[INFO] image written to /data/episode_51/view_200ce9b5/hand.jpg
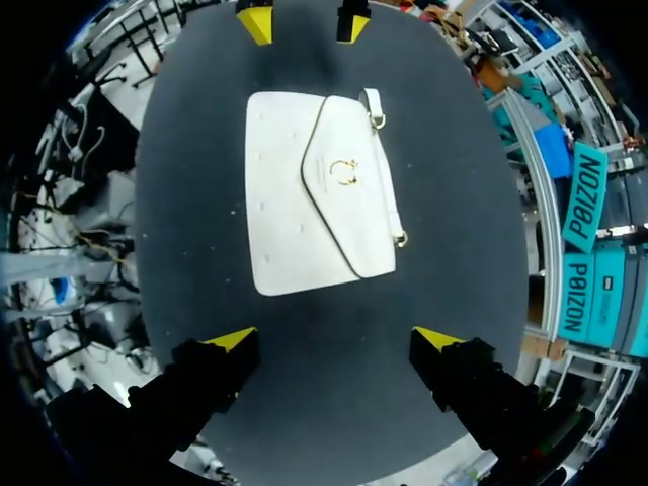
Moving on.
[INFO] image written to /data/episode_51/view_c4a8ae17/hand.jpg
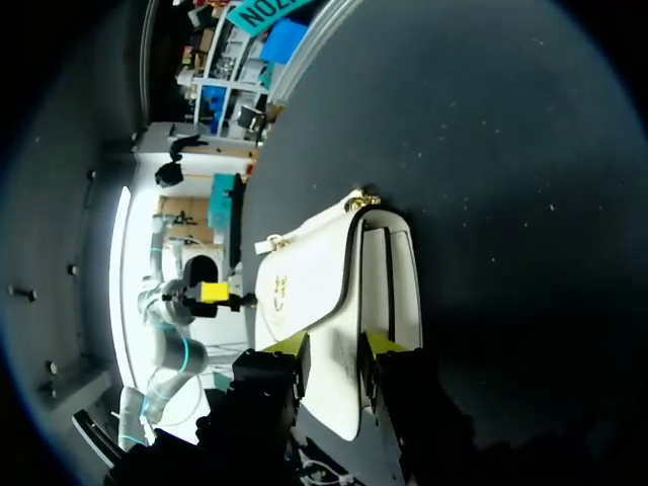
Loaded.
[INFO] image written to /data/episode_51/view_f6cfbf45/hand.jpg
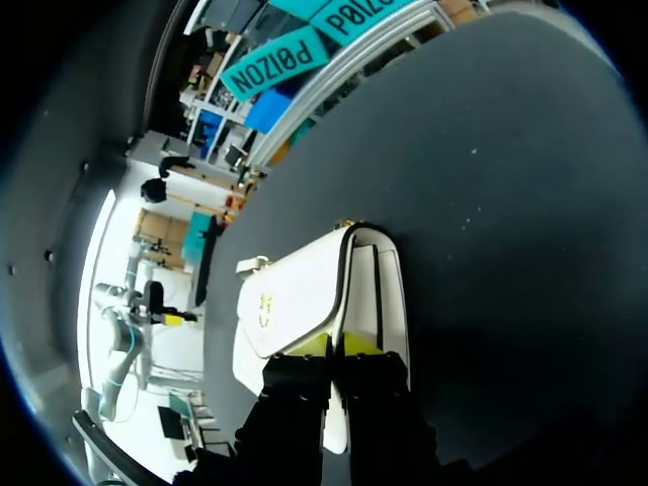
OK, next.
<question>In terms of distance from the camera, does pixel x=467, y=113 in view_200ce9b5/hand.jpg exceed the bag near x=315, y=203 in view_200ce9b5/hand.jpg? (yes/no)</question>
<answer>yes</answer>
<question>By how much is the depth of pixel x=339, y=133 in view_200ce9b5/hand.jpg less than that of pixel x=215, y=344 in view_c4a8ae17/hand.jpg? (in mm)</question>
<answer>1400mm</answer>
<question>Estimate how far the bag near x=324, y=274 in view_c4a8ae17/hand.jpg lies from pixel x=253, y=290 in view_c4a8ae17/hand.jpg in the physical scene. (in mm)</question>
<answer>461mm</answer>
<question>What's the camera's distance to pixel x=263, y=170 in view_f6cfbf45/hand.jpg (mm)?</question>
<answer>916mm</answer>
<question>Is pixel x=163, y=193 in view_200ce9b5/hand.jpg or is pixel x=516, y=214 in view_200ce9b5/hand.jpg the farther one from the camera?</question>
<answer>pixel x=516, y=214 in view_200ce9b5/hand.jpg</answer>
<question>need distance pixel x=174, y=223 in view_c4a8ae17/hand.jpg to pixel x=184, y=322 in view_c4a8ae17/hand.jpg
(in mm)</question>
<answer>1303mm</answer>
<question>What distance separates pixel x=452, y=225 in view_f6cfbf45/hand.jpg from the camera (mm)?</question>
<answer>125mm</answer>
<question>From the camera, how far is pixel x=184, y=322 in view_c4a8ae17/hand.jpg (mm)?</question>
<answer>330mm</answer>
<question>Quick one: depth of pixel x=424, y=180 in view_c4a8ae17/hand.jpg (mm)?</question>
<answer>122mm</answer>
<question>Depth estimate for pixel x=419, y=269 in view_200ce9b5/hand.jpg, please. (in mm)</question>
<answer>262mm</answer>
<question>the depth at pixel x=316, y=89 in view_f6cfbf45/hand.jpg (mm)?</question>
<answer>569mm</answer>
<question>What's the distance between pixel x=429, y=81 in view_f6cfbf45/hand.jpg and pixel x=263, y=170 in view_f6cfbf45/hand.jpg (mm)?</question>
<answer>894mm</answer>
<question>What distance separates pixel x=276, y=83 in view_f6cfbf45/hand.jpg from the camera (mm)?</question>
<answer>568mm</answer>
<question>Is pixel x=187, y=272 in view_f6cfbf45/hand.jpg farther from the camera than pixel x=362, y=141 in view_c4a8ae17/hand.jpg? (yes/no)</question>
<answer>yes</answer>
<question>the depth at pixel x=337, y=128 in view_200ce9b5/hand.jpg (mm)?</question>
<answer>186mm</answer>
